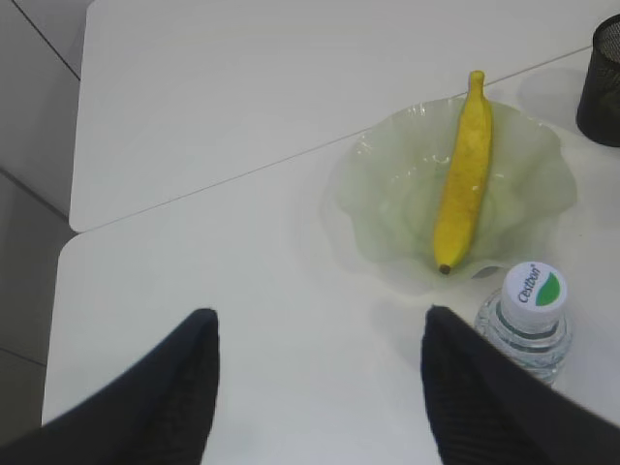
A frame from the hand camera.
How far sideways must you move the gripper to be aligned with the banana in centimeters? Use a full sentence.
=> Measured left/right from the fingertips, the banana sits 14.9 cm right.
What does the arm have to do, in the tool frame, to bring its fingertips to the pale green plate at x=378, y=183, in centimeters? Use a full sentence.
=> Using the gripper's own axes, the move from the fingertips to the pale green plate at x=378, y=183 is 6.9 cm right, 7.9 cm down and 39.6 cm forward.
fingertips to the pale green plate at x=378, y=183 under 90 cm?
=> yes
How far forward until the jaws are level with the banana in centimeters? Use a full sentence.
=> Moving straight along its axis, the tool tip reaches the level of the banana after 36.2 cm.
